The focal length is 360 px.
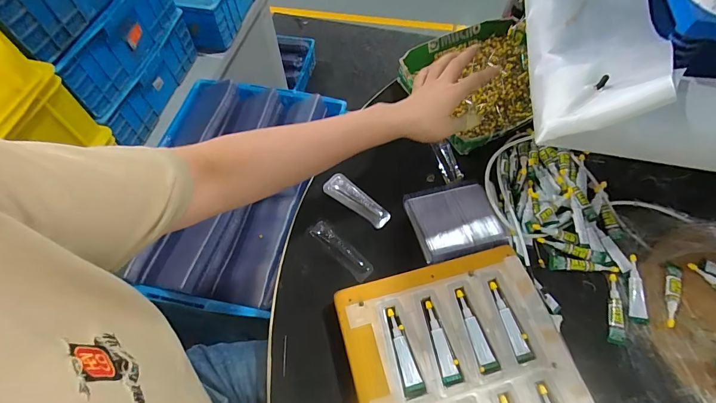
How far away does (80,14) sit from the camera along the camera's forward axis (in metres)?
0.579

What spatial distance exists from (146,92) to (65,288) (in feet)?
2.117

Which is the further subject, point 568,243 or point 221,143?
point 568,243

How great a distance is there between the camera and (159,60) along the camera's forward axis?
29.54 inches

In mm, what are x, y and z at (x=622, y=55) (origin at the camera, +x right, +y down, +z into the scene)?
(269, -149, 368)

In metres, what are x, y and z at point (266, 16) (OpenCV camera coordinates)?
(-0.272, -0.549, 1.078)

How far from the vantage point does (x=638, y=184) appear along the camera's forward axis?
0.545m

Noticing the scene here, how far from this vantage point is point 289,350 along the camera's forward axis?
420mm

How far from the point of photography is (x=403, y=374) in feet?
1.227

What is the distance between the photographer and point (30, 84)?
485 millimetres

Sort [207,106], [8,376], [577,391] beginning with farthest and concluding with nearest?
[207,106]
[577,391]
[8,376]

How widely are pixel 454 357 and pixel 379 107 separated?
0.906ft

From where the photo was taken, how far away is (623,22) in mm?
399

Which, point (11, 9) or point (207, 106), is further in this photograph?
point (207, 106)

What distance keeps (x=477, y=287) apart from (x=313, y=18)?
1578 millimetres

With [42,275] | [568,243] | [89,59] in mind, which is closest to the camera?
[42,275]

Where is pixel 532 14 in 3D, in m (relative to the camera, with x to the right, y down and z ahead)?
(0.228, -0.244, 0.473)

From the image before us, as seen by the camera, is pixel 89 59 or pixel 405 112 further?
pixel 89 59

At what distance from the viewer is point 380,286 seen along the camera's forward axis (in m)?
0.415

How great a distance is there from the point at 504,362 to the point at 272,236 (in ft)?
1.342

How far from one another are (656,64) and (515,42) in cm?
30.0

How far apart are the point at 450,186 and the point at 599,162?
0.240m

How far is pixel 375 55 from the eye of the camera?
163.0 cm
